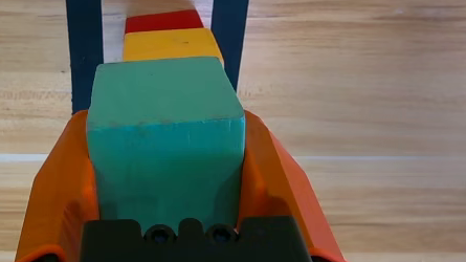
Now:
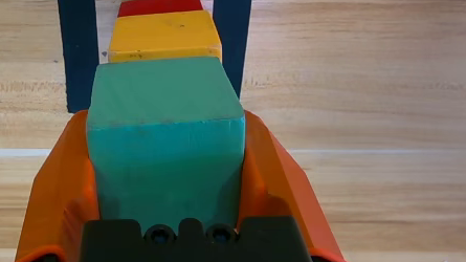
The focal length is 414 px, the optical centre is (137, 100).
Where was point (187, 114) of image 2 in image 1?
moved
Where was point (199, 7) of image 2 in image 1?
[199, 24]
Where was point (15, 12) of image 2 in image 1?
[26, 25]
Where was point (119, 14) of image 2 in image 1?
[125, 29]
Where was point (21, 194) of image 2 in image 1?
[24, 198]
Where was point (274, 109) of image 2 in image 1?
[266, 118]
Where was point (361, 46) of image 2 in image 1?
[345, 61]
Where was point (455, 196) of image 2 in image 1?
[430, 200]
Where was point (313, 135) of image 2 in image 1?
[301, 143]
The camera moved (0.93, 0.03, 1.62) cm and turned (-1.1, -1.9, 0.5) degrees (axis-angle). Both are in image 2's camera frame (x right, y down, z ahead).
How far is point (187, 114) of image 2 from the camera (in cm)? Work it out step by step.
Match in image 1: it moved, so can't triangulate
Estimated depth: about 11.0 cm
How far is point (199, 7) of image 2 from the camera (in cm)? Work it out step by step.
Match in image 1: (199, 24)
Lens distortion: small
With the camera's turn undone = (199, 24) rotated by (1.1, 1.9, -0.5) degrees = (213, 15)
Parallax in x = 213 - 199 = 14 px
Pixels from centre = 213 - 137 = 76 px
Depth = (focal length * move right - pixels from centre * move ahead) / parallax = (414 * 0.93 - 76 * 1.62) / 14 = (385.02 - 123.12) / 14 = 261.9 / 14 = 18.7 cm
